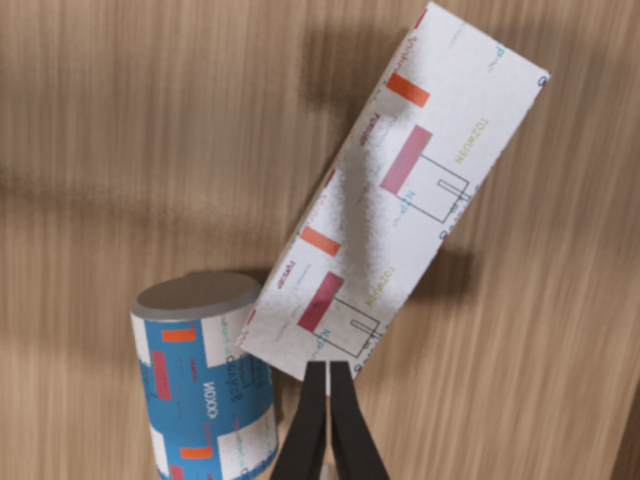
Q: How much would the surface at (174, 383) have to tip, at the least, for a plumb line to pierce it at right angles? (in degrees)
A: 11°.
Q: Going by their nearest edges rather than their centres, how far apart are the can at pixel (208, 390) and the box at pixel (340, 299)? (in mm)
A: 4 mm.
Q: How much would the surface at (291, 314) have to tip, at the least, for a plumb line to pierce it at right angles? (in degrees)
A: 0°.
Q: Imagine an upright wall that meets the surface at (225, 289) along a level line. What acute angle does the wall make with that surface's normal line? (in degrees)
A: 90°.
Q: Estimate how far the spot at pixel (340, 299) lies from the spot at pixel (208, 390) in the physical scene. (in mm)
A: 106 mm.
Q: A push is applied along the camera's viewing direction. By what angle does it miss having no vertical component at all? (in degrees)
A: 77°.
